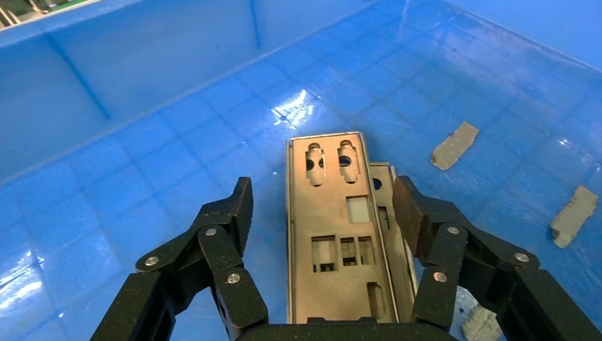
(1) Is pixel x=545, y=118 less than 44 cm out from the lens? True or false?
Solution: True
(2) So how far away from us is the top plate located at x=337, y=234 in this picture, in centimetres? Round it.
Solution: 15 cm
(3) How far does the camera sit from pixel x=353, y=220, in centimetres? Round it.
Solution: 16 cm
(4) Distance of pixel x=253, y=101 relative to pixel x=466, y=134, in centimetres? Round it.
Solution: 14 cm
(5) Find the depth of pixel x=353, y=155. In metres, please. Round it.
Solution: 0.18 m
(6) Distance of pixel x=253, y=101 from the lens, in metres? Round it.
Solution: 0.22 m
